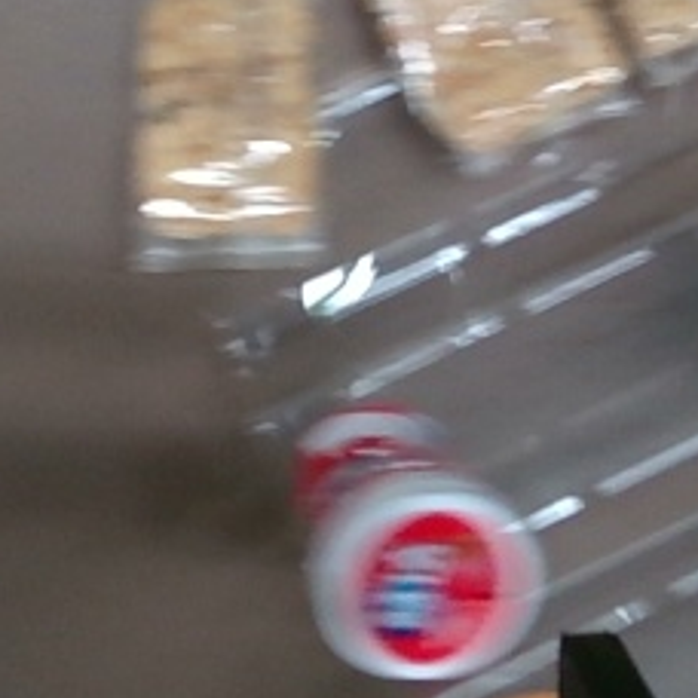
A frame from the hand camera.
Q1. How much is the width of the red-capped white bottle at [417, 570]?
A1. Roughly 6.0 cm.

